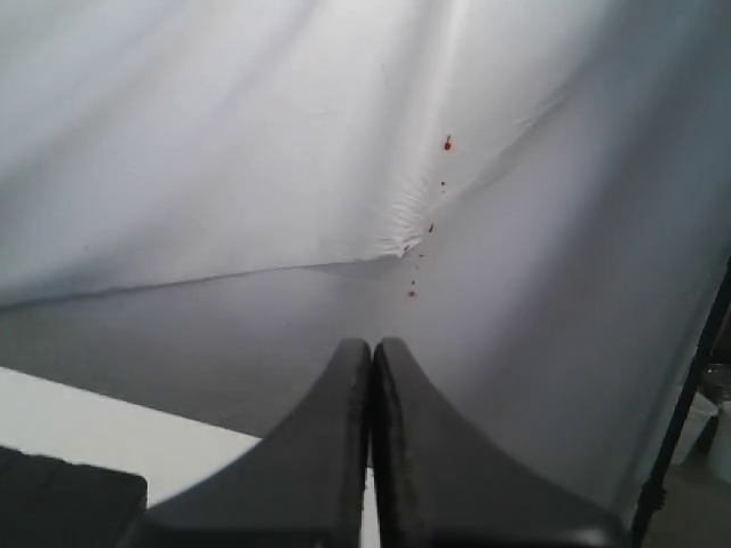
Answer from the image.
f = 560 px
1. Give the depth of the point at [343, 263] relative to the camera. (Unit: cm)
Close to 92.7 centimeters.
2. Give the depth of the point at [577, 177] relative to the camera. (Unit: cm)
Close to 88.7 centimeters.
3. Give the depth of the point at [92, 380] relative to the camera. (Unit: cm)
Close to 99.0 centimeters.
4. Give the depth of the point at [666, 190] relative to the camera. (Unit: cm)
Close to 88.6 centimeters.
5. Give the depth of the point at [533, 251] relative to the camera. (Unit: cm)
Close to 91.8 centimeters.
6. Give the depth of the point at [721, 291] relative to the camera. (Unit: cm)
Close to 90.9 centimeters.
